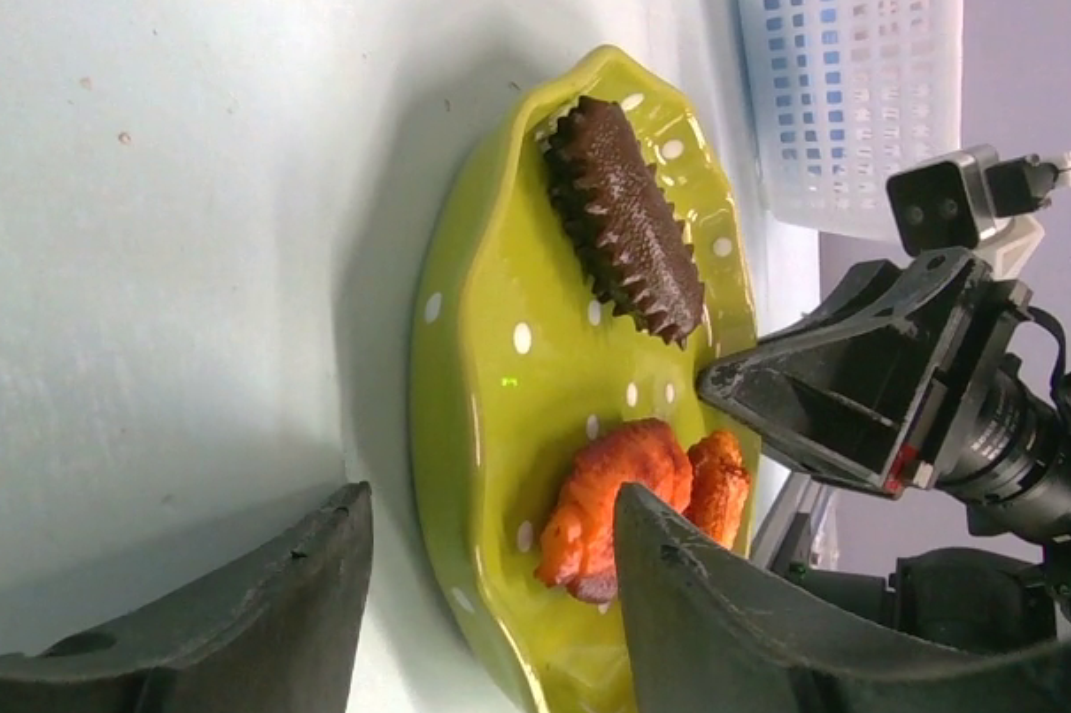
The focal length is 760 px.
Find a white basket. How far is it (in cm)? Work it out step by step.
Location: (848, 39)
Endpoints: (755, 108), (960, 108)
Span in the image = 960 - 755 = 205 px
Real span ≈ 10.3 cm
Distance from the camera = focal length × real span / span in the image = 760 × 10.3 / 205 = 38.2 cm
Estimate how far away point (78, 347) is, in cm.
10.3
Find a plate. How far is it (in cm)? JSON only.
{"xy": [535, 368], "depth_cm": 19.6}
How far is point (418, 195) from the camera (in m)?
0.169
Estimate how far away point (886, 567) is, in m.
0.774
